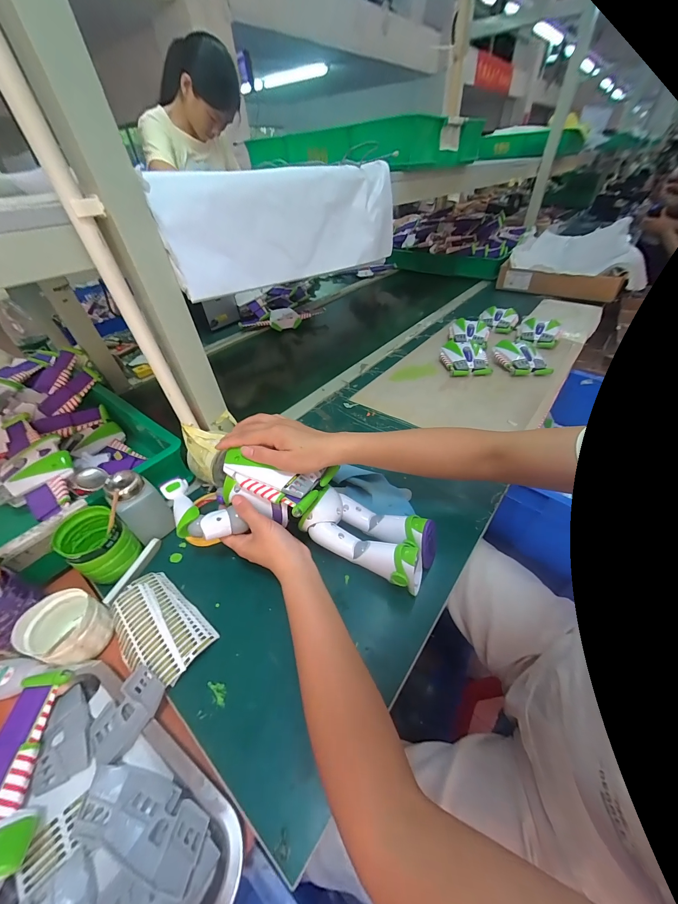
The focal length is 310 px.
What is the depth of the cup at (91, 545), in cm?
38.2
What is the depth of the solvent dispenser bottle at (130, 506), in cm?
41.4
